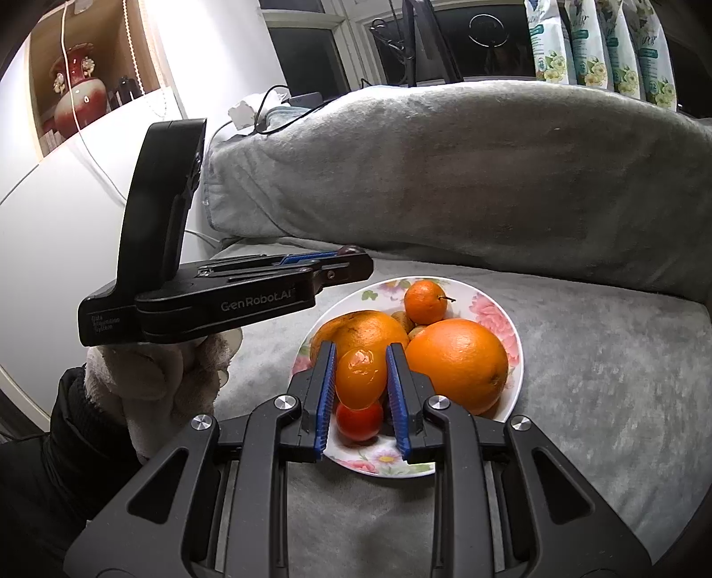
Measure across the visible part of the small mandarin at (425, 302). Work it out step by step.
Physical span ≈ 3.7 cm
Edges: (410, 319), (441, 287)
Span in the image = √((441 - 410)² + (319 - 287)²) = 45 px
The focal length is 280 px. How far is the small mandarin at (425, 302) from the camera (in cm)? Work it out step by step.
Distance = focal length · physical span / span in the image = 280 · 3.7 / 45 = 23.0 cm
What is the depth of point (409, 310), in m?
0.22
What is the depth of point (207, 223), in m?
0.52
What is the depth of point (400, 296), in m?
0.26
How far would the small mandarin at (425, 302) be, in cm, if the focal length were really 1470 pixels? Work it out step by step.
Distance = focal length · physical span / span in the image = 1470 · 3.7 / 45 = 120.9 cm
